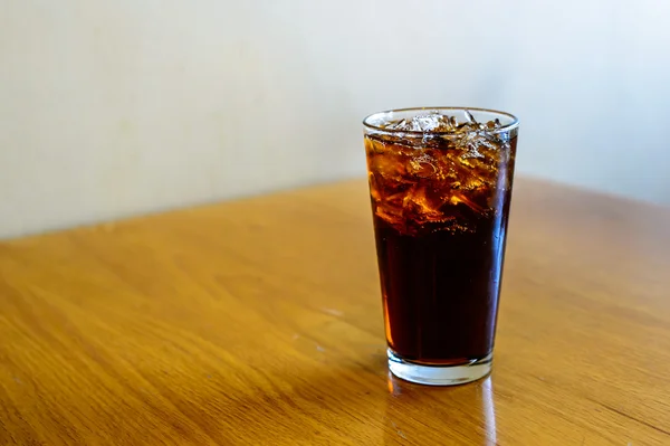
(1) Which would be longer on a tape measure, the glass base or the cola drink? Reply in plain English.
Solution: Setting the glass base against the cola drink, the bigger one is the cola drink.
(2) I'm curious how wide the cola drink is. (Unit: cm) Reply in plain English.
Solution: Measured across, the cola drink comes to 7.2 centimetres.
